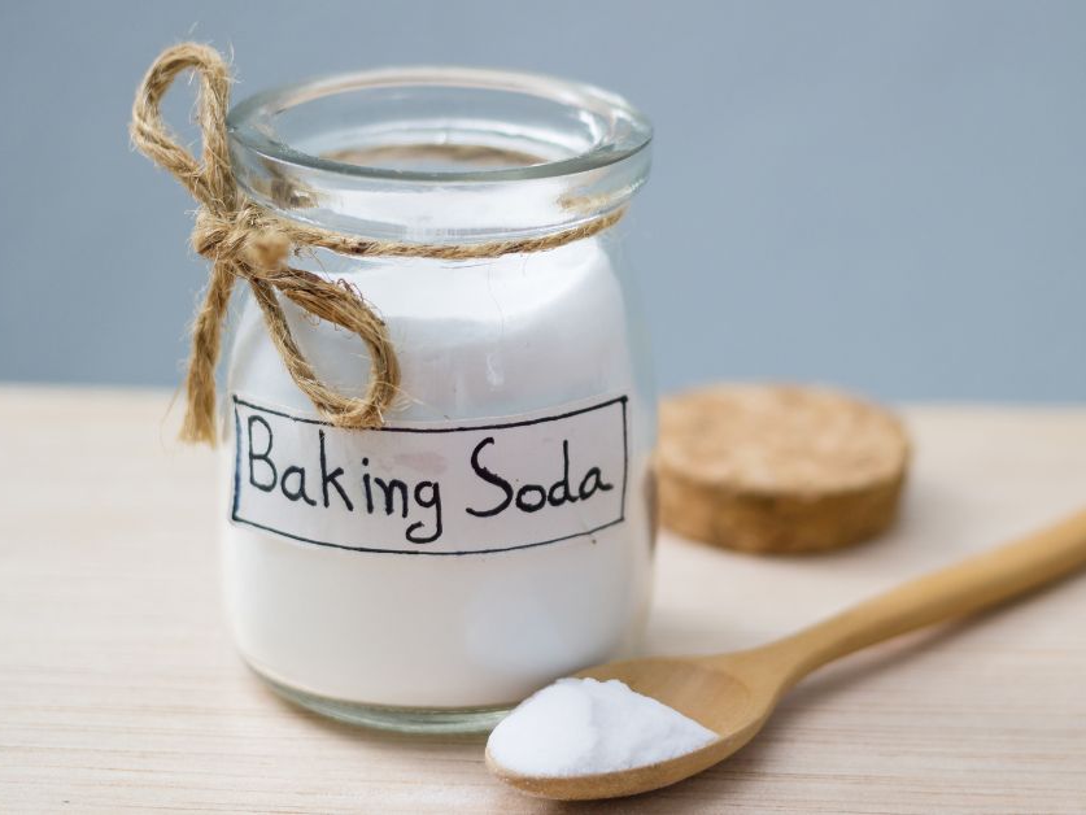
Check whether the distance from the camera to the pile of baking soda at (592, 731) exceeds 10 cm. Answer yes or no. yes
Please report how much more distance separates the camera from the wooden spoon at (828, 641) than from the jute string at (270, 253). about 5.4 cm
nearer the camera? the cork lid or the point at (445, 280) the point at (445, 280)
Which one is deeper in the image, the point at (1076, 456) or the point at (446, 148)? the point at (1076, 456)
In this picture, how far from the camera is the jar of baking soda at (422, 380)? about 28.3 cm
